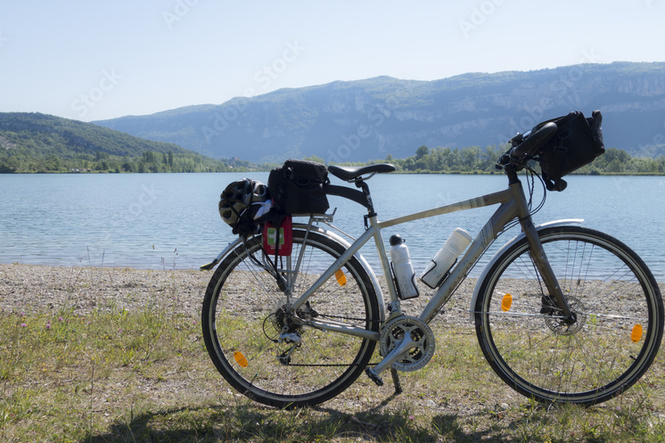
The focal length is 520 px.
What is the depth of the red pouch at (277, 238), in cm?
345.3
